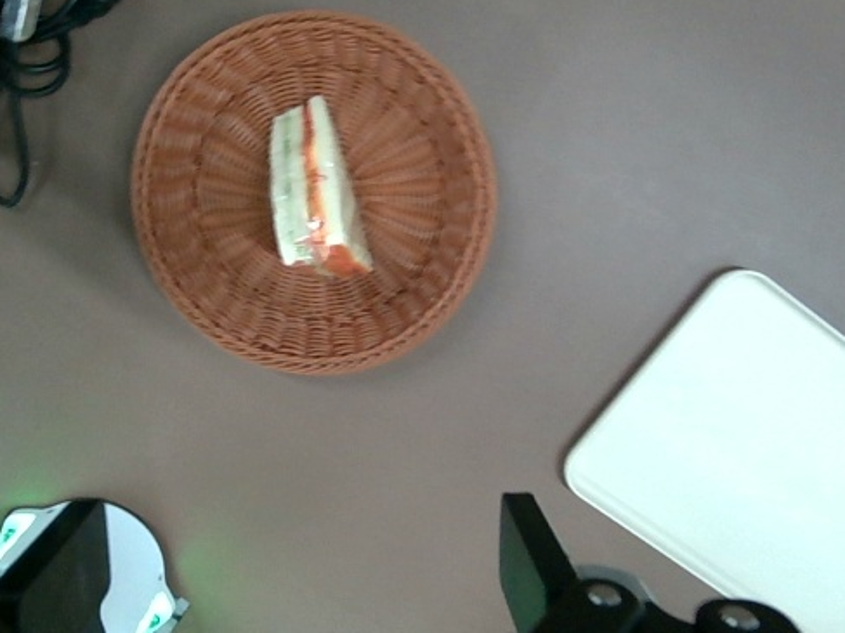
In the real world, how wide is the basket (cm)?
29.2
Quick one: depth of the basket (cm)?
57.8
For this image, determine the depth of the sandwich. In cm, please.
49.7
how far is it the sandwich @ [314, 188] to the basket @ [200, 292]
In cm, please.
15.6
